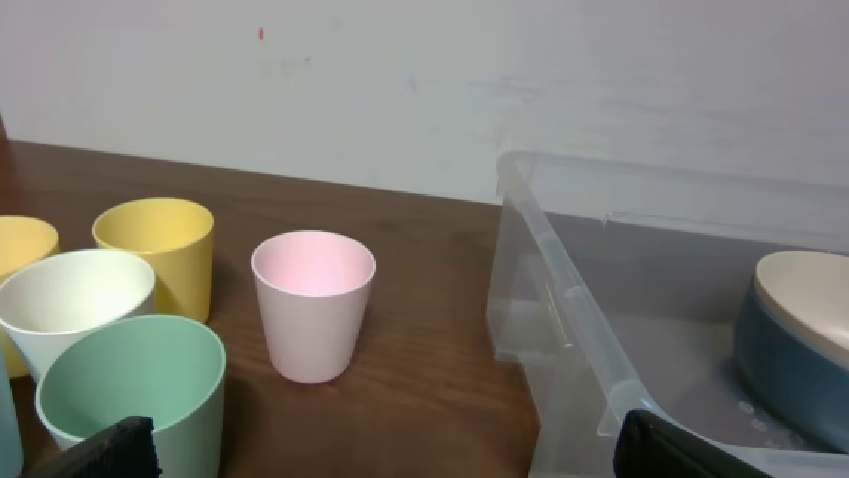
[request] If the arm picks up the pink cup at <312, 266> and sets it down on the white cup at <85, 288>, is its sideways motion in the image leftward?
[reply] yes
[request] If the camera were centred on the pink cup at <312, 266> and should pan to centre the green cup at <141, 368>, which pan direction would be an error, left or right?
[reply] right
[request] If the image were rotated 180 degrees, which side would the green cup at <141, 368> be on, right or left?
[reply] right
